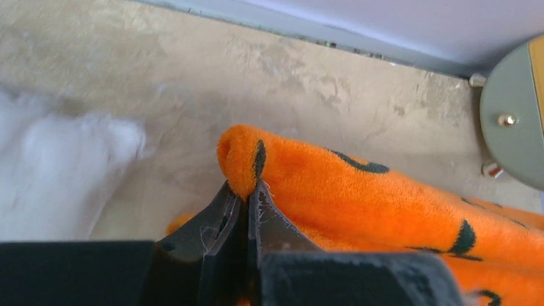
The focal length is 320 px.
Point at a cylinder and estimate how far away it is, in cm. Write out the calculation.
Location: (527, 122)
Endpoints: (521, 45), (521, 181)
Size in pixels = 181 − 45 = 136 px
Real size ≈ 20.2 cm
Distance = focal length × real size / size in pixels = 320 × 20.2 / 136 = 47.5 cm
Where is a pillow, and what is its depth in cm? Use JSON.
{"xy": [15, 160], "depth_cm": 13.3}
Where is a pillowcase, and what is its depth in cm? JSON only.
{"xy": [358, 197], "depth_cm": 15.9}
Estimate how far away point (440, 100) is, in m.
0.491
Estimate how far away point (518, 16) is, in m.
0.390
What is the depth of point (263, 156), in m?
0.135
